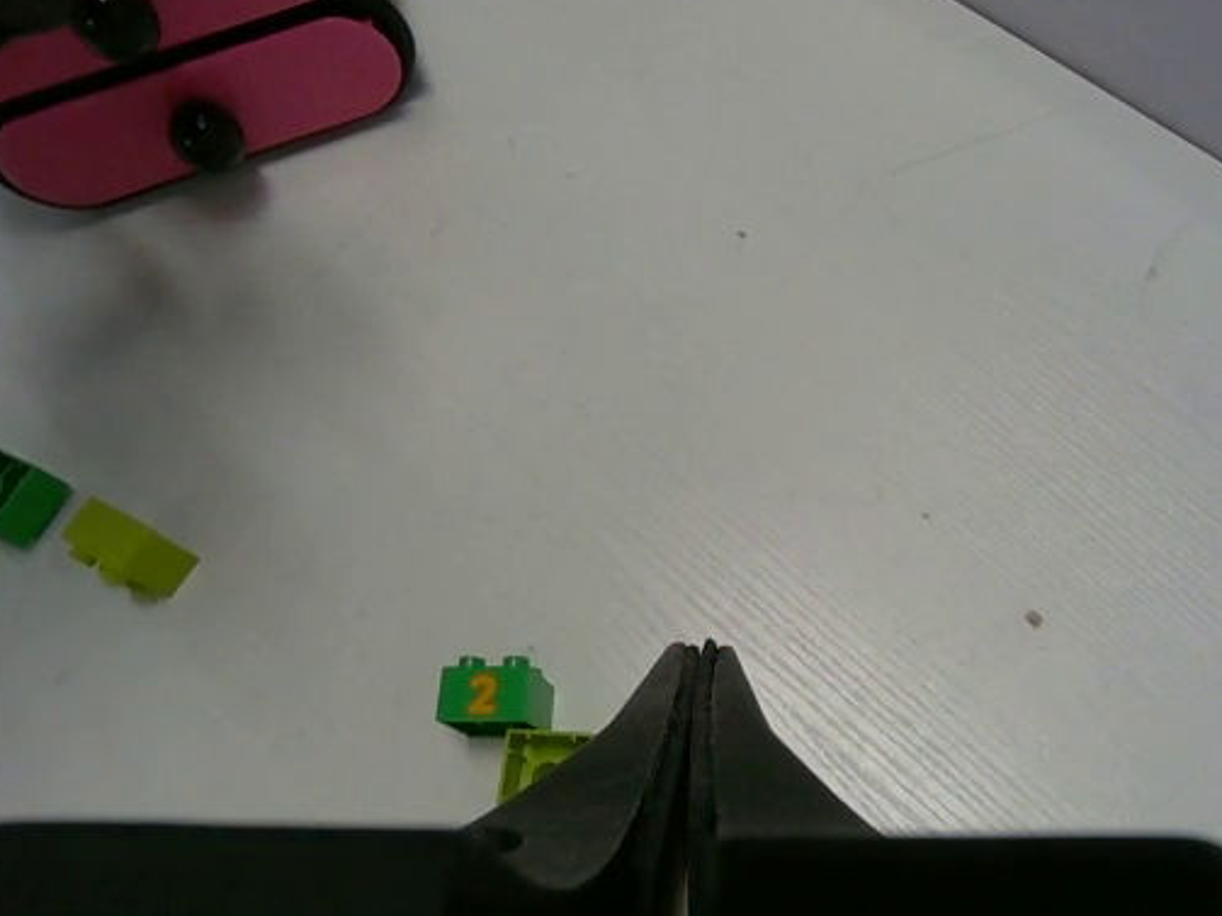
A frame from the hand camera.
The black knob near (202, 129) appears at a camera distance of 41 cm.
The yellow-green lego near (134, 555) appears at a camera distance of 35 cm.
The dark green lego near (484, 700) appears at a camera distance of 32 cm.
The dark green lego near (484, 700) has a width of 2 cm.
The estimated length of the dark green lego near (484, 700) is 4 cm.
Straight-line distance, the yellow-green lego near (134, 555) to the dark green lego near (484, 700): 15 cm.
